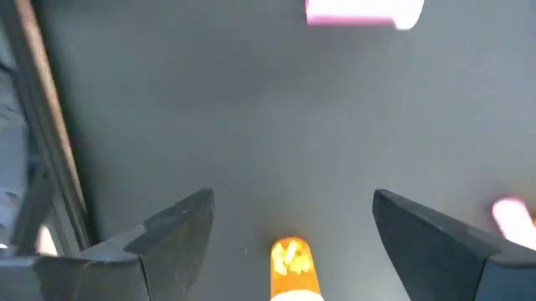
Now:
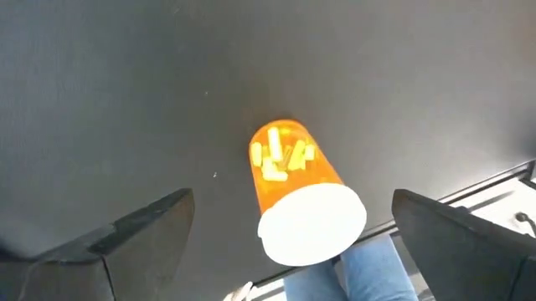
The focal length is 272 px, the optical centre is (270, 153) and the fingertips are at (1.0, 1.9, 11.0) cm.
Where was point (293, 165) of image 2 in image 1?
[293, 267]
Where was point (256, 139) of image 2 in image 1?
[281, 242]
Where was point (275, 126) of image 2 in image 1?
[295, 241]
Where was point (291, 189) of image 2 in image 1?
[289, 287]
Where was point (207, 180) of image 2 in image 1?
[237, 252]
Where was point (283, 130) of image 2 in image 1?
[297, 246]
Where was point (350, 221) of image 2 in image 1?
out of view
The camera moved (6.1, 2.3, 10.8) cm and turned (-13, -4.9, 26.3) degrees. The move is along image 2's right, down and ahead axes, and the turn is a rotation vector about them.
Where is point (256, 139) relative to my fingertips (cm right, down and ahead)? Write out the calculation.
Match in image 1: (281, 242)
Lens distortion: small
Corrected for the turn = (281, 242) rotated by (13, 4.9, -26.3) degrees = (326, 161)
Shift in x = 326 - 256 = 70 px
Pixels from centre = 326 - 270 = 56 px
Depth = (focal length * move right - pixels from centre * move ahead) / shift = (272 * 6.1 - 56 * 10.8) / 70 = (1659.2 - 604.8) / 70 = 1054.4 / 70 = 15.1 cm
Right of the camera = (x - centre x) * depth / focal length = (256 - 270) * 15.1 / 272 = -0.8 cm
Down from the camera = (y - centre y) * depth / focal length = (139 - 153) * 15.1 / 272 = -0.8 cm
Offset = (right, down, depth) - fingertips = (-0.8, -0.8, 15.1) - (1.0, 1.9, 11.0) = (-1.8, -2.7, 4.1) cm
Between the fingers? no
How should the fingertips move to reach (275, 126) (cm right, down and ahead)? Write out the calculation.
Match in image 1: (295, 241)
Lens distortion: small
Corrected for the turn = (295, 241) rotated by (13, 4.9, -26.3) degrees = (339, 155)
Shift in x = 339 - 275 = 64 px
Pixels from centre = 339 - 270 = 69 px
Depth = (focal length * move right - pixels from centre * move ahead) / shift = (272 * 6.1 - 69 * 10.8) / 64 = (1659.2 - 745.2) / 64 = 914 / 64 = 14.3 cm
Right of the camera = (x - centre x) * depth / focal length = (275 - 270) * 14.3 / 272 = 0.3 cm
Down from the camera = (y - centre y) * depth / focal length = (126 - 153) * 14.3 / 272 = -1.4 cm
Offset = (right, down, depth) - fingertips = (0.3, -1.4, 14.3) - (1.0, 1.9, 11.0) = (-0.7, -3.3, 3.3) cm
Between the fingers? no
